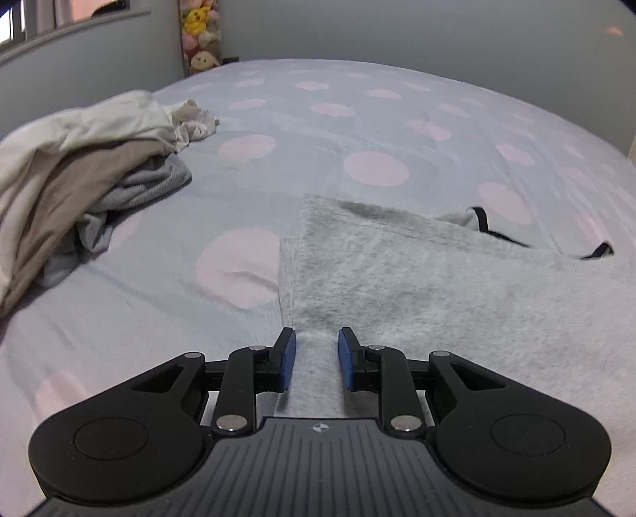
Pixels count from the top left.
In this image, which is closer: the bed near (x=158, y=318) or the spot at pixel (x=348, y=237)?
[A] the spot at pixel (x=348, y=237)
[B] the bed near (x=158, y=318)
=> B
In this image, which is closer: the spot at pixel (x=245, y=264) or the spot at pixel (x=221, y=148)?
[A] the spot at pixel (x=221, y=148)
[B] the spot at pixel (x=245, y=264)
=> B
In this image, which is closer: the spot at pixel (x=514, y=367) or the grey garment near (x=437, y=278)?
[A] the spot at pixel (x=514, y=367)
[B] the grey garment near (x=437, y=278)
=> A
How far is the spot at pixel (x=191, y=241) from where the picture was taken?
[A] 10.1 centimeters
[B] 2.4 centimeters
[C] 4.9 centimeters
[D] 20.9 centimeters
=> D
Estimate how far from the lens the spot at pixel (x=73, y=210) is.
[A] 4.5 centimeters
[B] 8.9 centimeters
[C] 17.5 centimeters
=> C
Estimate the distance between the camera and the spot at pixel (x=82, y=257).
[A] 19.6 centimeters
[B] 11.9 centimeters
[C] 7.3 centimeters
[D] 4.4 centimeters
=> A
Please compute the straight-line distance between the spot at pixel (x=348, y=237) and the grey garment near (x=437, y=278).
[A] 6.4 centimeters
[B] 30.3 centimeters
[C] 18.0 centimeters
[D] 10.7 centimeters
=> A
